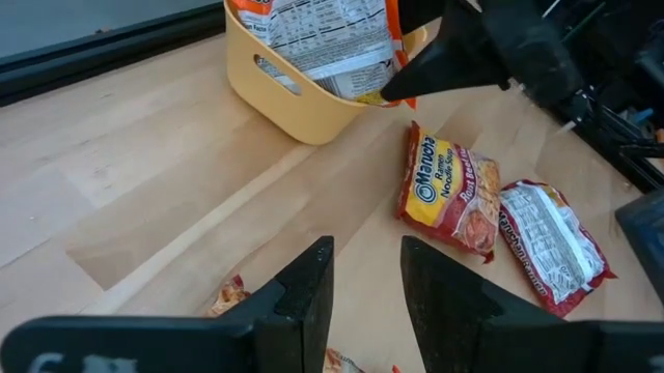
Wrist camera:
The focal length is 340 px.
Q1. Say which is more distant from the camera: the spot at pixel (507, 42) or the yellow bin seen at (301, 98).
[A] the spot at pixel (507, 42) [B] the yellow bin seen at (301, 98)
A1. B

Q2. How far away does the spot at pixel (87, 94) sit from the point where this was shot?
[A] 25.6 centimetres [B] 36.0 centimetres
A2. A

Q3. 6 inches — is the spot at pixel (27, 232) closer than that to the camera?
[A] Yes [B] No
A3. B

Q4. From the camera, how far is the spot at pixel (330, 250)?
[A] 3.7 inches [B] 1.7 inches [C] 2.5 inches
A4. A

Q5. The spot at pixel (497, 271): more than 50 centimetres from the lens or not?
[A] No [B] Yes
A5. A

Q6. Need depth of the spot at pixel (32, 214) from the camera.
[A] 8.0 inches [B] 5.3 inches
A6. A

